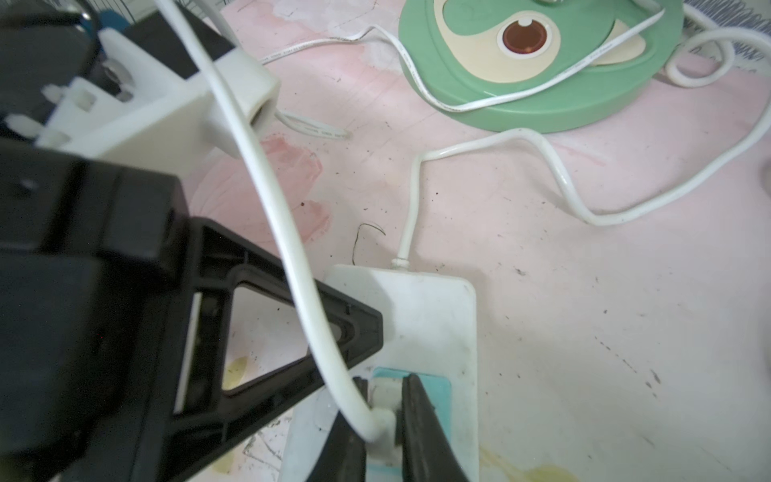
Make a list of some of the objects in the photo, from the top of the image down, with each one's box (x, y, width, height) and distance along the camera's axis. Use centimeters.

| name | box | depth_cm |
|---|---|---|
| green round box | [399, 0, 284, 133] | 18.6 |
| white power strip | [279, 265, 200, 217] | 13.4 |

